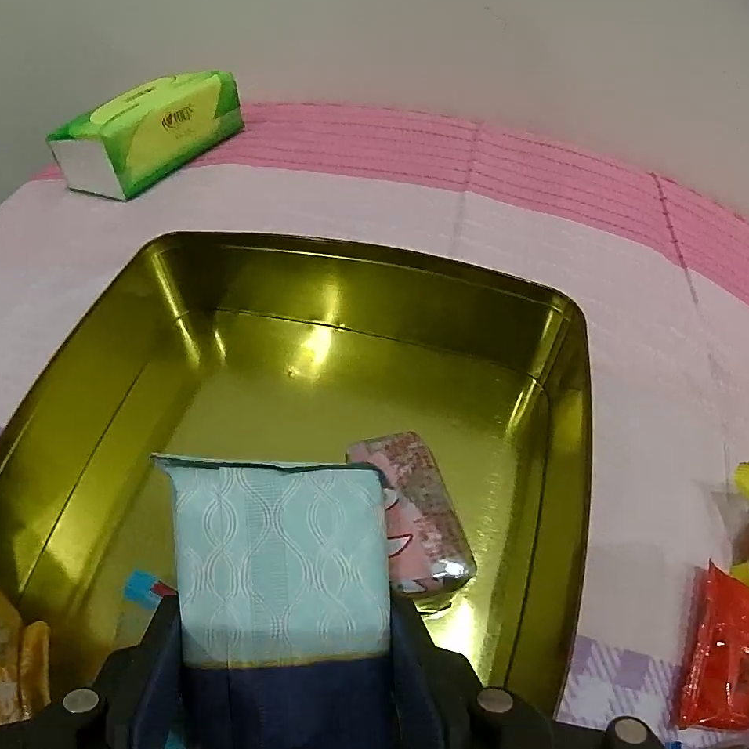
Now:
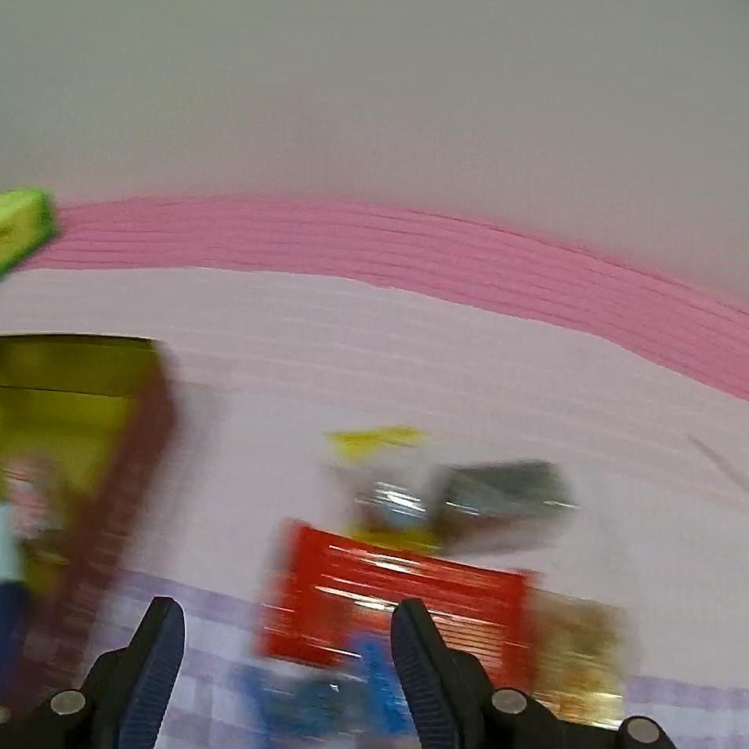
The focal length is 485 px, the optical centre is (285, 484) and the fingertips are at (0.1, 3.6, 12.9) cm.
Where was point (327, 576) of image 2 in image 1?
[746, 634]
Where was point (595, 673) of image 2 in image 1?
out of view
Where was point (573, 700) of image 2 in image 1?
out of view
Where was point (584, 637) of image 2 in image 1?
out of view
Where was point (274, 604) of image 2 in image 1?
[691, 664]
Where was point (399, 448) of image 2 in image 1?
out of view
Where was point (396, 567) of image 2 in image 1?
out of view
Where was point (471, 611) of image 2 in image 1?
out of view
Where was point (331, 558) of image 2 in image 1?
[747, 612]
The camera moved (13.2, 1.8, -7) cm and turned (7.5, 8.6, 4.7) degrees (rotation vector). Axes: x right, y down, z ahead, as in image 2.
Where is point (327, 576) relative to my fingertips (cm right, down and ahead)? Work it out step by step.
Match in image 1: (746, 634)
Lens distortion: too large to triangulate
Estimated depth ~ 19.5 cm
Right of the camera = (x - centre x) * depth / focal length = (327 - 285) * 19.5 / 485 = 1.7 cm
Down from the camera = (y - centre y) * depth / focal length = (576 - 484) * 19.5 / 485 = 3.7 cm
From the fingertips = (right, down, depth) - fingertips = (1.7, 3.7, 19.5) - (0.1, 3.6, 12.9) = (1.6, 0.1, 6.6) cm
Between the fingers? no
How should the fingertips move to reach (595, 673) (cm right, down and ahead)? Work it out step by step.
Match in image 1: out of view, so can't triangulate
Estimated depth ~ 15.4 cm
Right of the camera ~ 12.4 cm
Down from the camera ~ 7.6 cm
From the fingertips = (right, down, depth) - fingertips = (12.4, 7.6, 15.4) - (0.1, 3.6, 12.9) = (12.3, 4.0, 2.5) cm
Between the fingers? no
